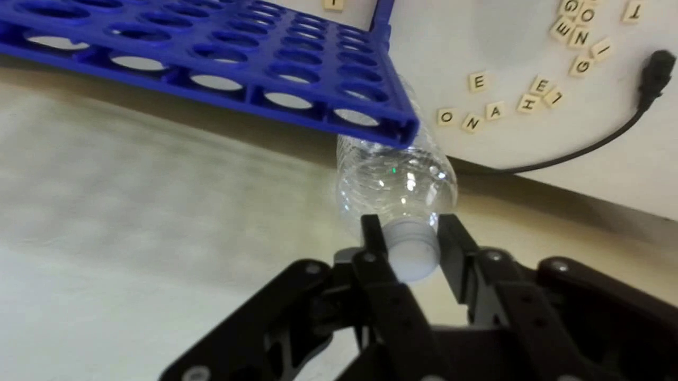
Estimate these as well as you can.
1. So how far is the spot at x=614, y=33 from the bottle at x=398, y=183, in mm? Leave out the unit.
360
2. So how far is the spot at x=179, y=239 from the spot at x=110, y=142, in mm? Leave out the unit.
147
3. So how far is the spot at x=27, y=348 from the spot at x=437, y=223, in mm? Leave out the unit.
235
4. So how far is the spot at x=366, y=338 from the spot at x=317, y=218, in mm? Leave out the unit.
291
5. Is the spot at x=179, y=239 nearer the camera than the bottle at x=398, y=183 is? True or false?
false
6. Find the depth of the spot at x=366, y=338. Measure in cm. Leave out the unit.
10.5
